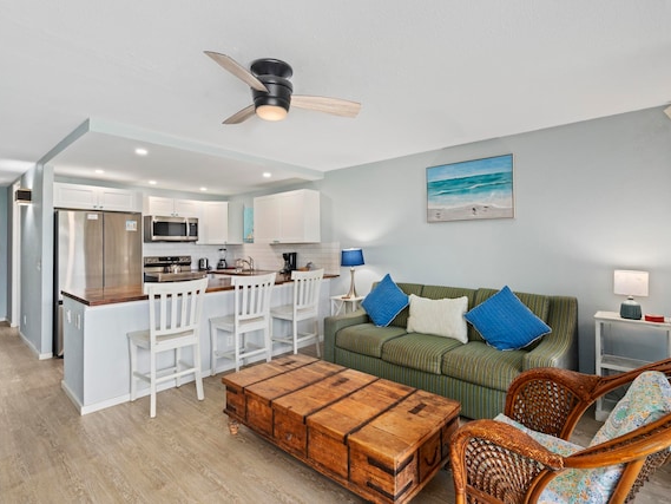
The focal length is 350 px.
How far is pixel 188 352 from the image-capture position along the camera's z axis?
11.7 feet

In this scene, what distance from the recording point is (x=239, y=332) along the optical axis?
11.5 feet

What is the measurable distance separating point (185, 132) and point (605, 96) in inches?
138

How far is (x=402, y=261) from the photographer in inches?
168

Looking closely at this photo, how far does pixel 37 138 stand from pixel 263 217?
111 inches

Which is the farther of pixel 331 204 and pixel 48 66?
pixel 331 204

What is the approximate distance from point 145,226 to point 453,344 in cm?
503

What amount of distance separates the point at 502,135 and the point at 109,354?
412 centimetres

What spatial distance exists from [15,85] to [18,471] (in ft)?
7.94

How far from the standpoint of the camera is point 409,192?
4179 mm

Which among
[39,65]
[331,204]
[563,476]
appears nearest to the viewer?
[563,476]

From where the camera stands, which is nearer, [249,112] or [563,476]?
[563,476]

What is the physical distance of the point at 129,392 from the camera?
124 inches

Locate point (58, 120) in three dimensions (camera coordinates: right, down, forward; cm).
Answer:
(-232, -110, 303)

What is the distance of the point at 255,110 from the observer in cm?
217

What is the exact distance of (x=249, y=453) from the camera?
2287 mm

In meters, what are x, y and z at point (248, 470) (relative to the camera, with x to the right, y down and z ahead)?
(-0.52, 1.31, 2.12)

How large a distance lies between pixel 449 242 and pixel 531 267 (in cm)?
86

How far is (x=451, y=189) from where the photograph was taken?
12.4 ft

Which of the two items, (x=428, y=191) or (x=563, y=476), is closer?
(x=563, y=476)

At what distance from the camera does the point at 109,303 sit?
2966 millimetres

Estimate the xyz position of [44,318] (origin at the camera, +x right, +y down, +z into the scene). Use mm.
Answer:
(-3439, 782, 4293)

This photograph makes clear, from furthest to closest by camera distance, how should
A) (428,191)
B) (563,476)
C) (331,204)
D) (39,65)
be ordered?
1. (331,204)
2. (428,191)
3. (39,65)
4. (563,476)
